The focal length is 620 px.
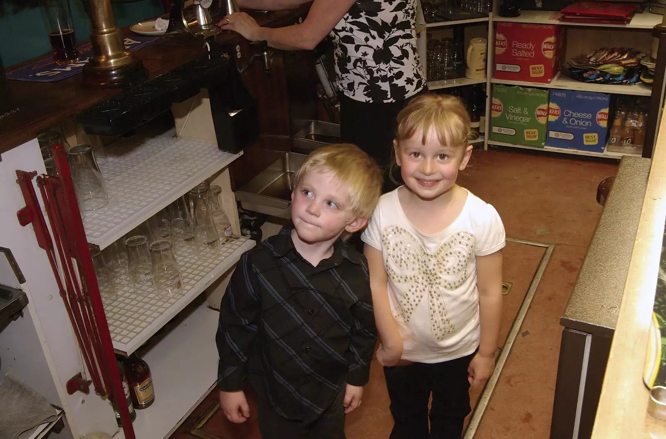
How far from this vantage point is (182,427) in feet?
7.02

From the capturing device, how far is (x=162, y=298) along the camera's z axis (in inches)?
74.9

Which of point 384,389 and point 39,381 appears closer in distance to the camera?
point 39,381

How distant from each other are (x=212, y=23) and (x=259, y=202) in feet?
1.98

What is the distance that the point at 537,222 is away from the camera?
3184mm

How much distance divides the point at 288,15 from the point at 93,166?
0.95 meters

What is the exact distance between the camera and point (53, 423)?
1586 mm

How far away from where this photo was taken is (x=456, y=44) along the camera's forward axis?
386 centimetres

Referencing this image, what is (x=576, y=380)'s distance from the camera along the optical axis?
108cm

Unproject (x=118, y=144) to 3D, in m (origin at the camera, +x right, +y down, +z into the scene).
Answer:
(-0.75, -0.26, 2.15)

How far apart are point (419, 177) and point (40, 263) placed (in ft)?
3.01

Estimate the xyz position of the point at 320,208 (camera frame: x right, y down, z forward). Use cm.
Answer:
(-3, -2, 133)

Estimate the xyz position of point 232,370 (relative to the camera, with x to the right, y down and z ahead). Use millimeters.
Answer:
(-236, 353, 1455)

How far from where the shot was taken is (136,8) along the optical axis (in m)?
2.47

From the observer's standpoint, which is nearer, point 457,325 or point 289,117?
point 457,325

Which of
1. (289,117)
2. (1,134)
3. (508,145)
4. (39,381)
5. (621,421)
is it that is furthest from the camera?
(508,145)

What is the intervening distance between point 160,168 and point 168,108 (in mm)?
405

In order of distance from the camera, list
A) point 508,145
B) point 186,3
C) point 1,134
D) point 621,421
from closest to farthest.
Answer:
point 621,421 < point 1,134 < point 186,3 < point 508,145

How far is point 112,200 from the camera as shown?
1.81 metres

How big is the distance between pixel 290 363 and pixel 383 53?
1.11 m

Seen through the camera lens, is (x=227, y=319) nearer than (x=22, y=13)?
Yes

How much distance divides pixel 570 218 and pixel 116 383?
7.97 ft

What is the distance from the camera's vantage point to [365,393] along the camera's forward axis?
221 centimetres
